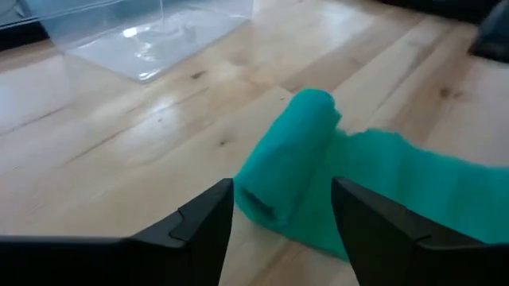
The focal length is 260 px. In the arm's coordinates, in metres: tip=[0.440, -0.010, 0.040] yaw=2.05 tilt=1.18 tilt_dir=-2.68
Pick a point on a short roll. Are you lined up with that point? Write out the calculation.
Short roll: at (284, 162)
Going straight down, the gripper lands at: (271, 238)
Gap right in the image ≈ 0.007 m
Gap up in the image ≈ 0.033 m
Image right, in the arm's axes = (cos(yaw), sin(yaw)) = (cos(2.05), sin(2.05)) = (-0.461, 0.887)
Image up, in the arm's axes = (-sin(yaw), cos(yaw)) = (-0.887, -0.461)
Move = gap right × image right + gap up × image up = 0.007 × (-0.461, 0.887) + 0.033 × (-0.887, -0.461) = (-0.032, -0.009) m
Goal = tip + move = (0.440, -0.010) + (-0.032, -0.009) = (0.408, -0.019) m
Length of the move = √((-0.032)² + (-0.009)²) = 0.033 m
Lined up (within 0.02 m)? 0.033 ≥ 0.02, so no
